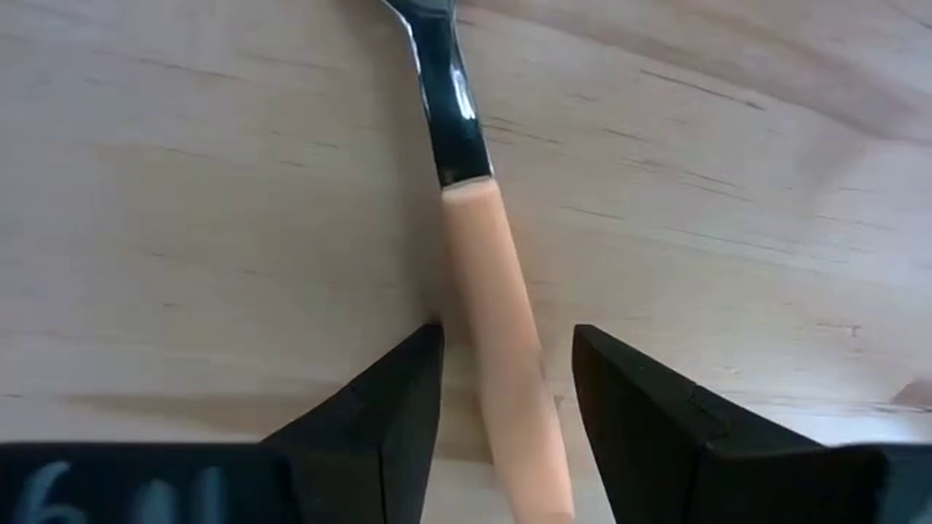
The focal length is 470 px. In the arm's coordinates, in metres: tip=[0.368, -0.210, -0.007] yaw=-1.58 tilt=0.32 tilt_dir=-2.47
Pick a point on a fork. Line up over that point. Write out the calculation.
Fork: at (488, 277)
Going straight down, the gripper lands at: (512, 348)
Gap right in the picture ≈ -0.006 m
Gap up in the picture ≈ 0.021 m
Picture right, in the arm's axes = (cos(yaw), sin(yaw)) = (cos(-1.58), sin(-1.58)) = (-0.009, -1.000)
Picture up, in the arm's axes = (-sin(yaw), cos(yaw)) = (1.000, -0.009)
Move = gap right × picture right + gap up × picture up = -0.006 × (-0.009, -1.000) + 0.021 × (1.000, -0.009) = (0.021, 0.006) m
New position = tip + move = (0.368, -0.210) + (0.021, 0.006) = (0.389, -0.204) m
Distance to move = √(0.021² + 0.006²) = 0.022 m
Lined up to begin with (within 0.02 m)? 0.022 ≥ 0.02, so no
